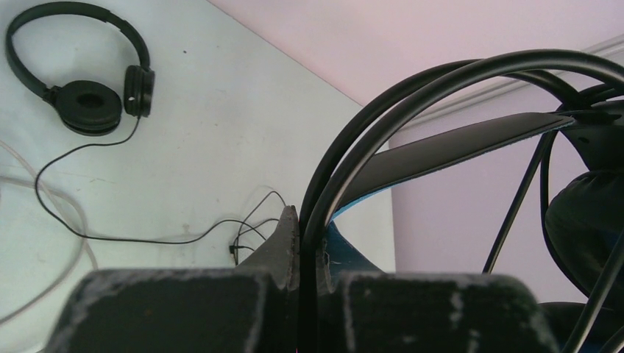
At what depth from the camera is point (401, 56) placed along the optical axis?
747mm

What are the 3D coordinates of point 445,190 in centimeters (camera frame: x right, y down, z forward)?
(36.9, 3.8, 88.7)

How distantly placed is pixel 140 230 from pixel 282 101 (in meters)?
0.396

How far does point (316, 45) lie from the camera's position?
2.351 feet

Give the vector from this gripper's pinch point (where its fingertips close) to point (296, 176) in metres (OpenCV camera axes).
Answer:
(-0.035, -0.020, 0.527)

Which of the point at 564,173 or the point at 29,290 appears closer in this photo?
the point at 29,290

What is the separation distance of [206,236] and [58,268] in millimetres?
187

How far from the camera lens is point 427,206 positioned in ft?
2.989

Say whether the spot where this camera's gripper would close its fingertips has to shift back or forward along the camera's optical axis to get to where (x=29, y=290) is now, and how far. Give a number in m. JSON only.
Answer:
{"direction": "forward", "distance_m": 0.191}

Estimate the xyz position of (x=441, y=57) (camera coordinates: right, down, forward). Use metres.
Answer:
(0.300, -0.283, 0.744)

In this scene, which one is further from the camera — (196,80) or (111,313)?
(196,80)

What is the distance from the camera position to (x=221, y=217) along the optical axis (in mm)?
526

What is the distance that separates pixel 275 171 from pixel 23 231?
0.385 metres

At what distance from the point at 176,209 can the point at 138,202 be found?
5.5 centimetres

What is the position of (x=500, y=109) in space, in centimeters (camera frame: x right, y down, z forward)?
(49.7, -18.2, 83.7)

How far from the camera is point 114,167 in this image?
426 mm

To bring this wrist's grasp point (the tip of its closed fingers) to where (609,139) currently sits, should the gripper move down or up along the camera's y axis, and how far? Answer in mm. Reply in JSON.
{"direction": "up", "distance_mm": 34}

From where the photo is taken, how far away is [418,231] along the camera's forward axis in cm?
90.9

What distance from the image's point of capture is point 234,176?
0.564 metres

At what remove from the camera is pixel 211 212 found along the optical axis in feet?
1.691

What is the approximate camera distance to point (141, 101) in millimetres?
419

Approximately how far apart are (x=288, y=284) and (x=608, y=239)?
0.165 meters

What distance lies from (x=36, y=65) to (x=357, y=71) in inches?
24.62

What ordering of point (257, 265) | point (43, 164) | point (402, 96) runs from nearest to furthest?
point (257, 265)
point (402, 96)
point (43, 164)

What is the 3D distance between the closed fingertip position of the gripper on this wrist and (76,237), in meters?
0.372

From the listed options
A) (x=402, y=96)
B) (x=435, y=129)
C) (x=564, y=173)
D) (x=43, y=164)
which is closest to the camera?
(x=402, y=96)

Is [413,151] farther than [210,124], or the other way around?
[210,124]
